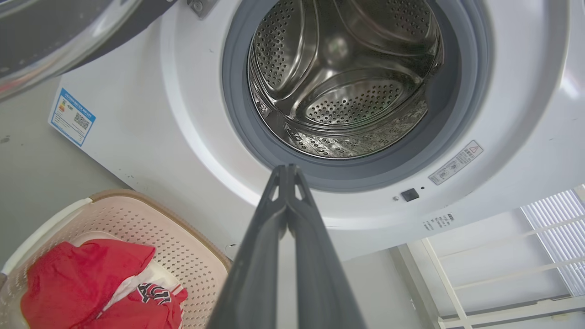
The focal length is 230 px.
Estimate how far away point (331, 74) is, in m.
0.653
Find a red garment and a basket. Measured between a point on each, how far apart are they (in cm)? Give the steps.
Red garment: at (76, 275), depth ~ 31.2 cm
Basket: at (119, 213), depth ~ 38.4 cm
Difference in the image plane ~ 7.7 cm
Depth difference = 38.4 - 31.2 = 7.2 cm
Total distance = sqrt(difference in the image plane**2 + depth difference**2) = sqrt(7.7**2 + 7.2**2) = 10.5 cm
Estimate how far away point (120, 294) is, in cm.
35.9
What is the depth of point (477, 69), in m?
0.257
